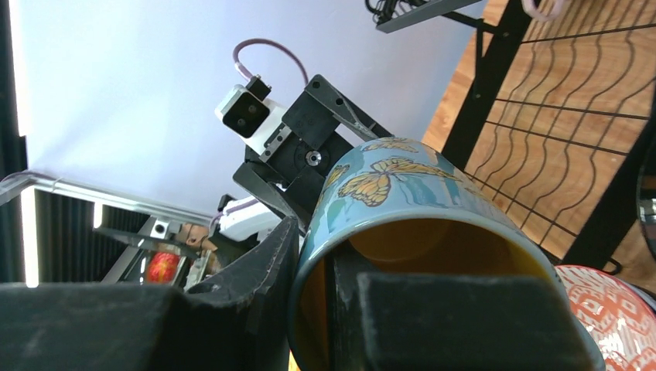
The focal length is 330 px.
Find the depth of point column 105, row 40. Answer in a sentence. Point column 105, row 40 appears at a camera distance of 726 mm.
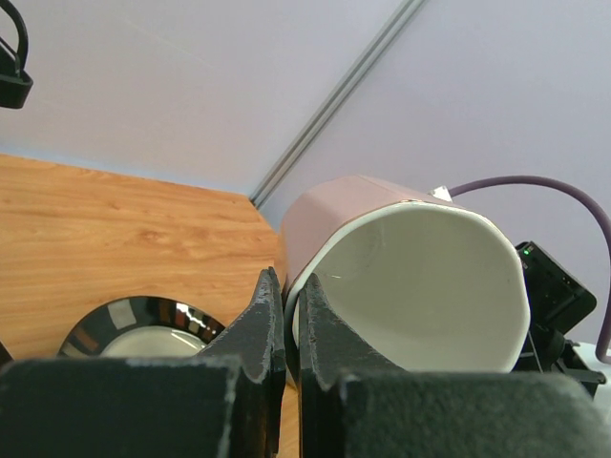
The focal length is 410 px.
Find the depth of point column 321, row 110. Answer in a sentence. Point column 321, row 110 appears at a camera distance of 956 mm.
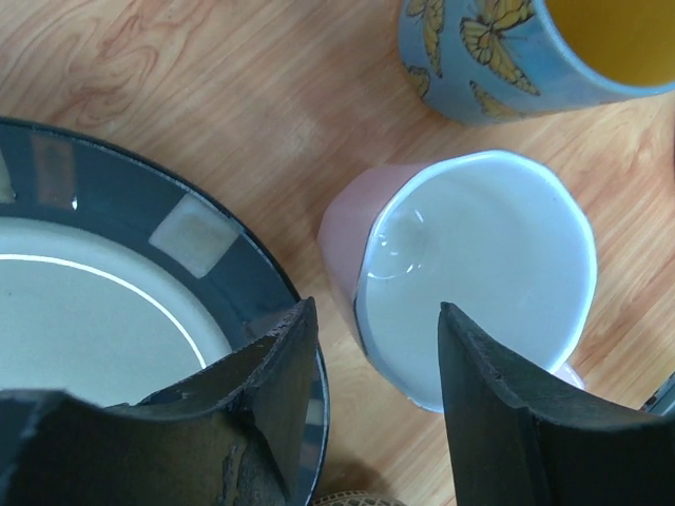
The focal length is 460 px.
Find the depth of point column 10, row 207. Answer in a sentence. Point column 10, row 207 appears at a camera distance of 160 mm.
